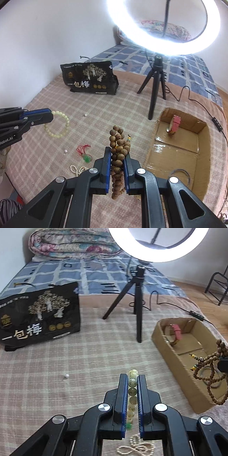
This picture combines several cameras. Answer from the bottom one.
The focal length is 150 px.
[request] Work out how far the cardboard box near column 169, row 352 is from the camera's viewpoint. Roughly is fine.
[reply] 33 cm
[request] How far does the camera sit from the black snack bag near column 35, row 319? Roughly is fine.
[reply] 31 cm
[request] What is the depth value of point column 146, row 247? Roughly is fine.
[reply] 26 cm
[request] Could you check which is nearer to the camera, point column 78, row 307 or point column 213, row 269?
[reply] point column 78, row 307
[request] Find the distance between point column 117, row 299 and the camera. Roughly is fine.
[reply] 41 cm
